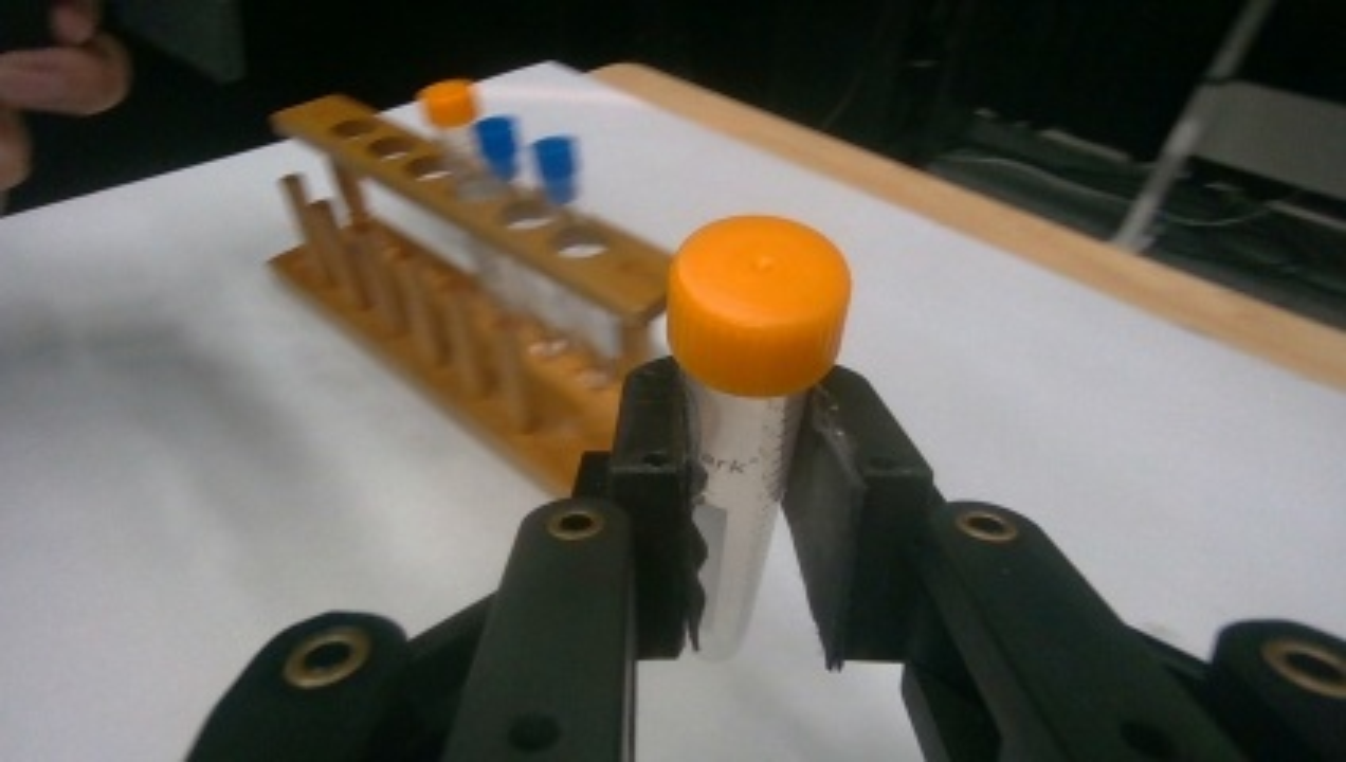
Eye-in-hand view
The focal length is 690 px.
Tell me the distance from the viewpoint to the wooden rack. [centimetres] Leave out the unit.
27.3

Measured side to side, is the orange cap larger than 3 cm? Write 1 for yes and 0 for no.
0

